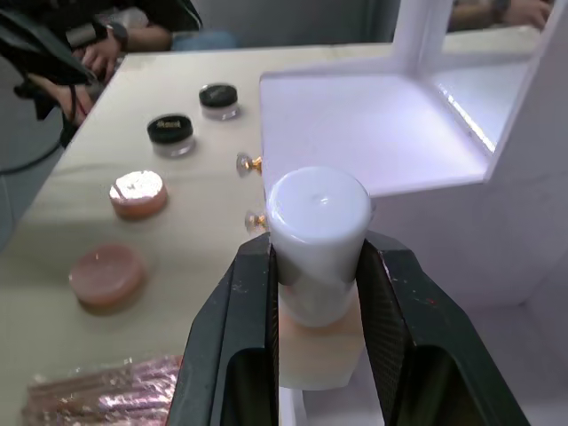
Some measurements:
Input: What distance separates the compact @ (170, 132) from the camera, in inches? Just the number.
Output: 16.0
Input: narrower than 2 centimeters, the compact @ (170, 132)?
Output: No
